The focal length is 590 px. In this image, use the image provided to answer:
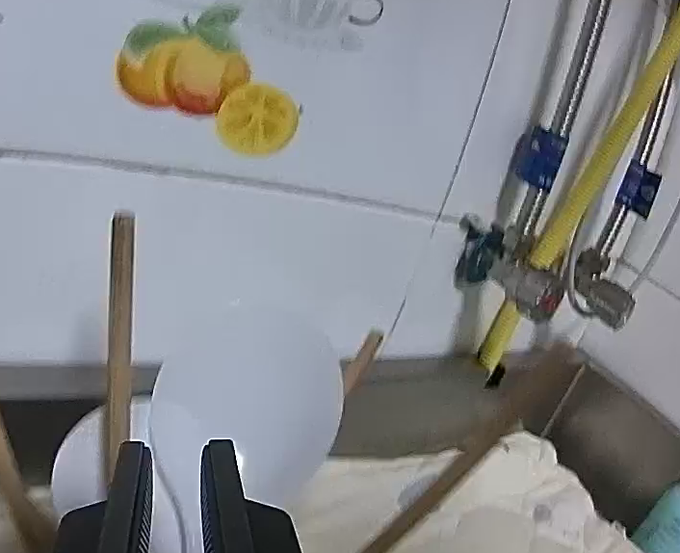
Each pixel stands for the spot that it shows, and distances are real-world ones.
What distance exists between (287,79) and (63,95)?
0.361 feet

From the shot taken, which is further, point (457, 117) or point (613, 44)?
point (613, 44)

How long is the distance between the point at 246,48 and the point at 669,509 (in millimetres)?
523

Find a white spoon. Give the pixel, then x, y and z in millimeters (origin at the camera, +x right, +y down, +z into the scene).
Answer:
(242, 405), at (-36, 48, 217)

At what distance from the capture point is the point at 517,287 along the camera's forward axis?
1.298 ft

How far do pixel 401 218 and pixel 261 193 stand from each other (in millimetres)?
106

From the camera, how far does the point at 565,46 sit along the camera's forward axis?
399mm

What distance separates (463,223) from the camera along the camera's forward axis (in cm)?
41.4

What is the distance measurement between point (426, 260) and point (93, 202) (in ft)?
0.760

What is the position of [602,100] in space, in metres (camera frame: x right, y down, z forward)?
(0.228, -0.144, 0.452)

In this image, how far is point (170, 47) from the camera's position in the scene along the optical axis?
9.47 inches

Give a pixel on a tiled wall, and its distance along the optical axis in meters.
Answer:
[3, 95], 0.206 meters

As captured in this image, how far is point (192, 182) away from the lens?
0.912 feet

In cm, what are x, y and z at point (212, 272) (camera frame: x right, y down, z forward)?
(-6.7, -0.2, 30.9)

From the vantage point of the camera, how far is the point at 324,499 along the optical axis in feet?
1.249

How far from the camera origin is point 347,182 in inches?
13.17

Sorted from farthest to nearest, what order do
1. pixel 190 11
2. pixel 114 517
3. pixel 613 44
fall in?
pixel 613 44
pixel 190 11
pixel 114 517

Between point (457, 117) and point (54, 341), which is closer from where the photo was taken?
point (54, 341)

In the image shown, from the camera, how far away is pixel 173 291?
30.1 centimetres
